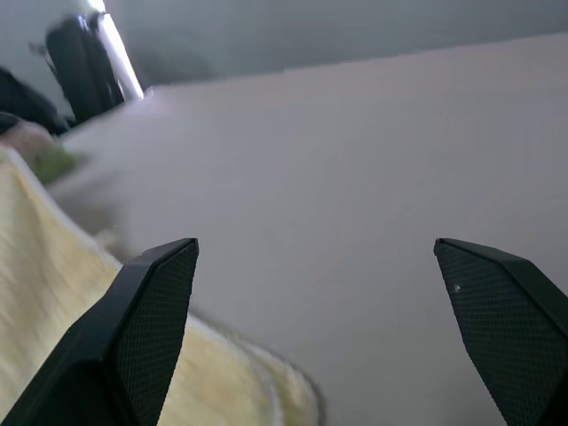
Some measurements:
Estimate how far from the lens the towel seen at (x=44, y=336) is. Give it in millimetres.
I'd say 237 mm.

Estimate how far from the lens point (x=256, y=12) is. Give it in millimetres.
I'd say 854 mm.

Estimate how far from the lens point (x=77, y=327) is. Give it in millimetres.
I'd say 61 mm.

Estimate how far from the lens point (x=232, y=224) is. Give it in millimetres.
I'd say 303 mm.

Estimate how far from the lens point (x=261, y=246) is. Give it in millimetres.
I'd say 271 mm.

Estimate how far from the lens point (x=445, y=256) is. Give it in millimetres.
I'd say 100 mm.

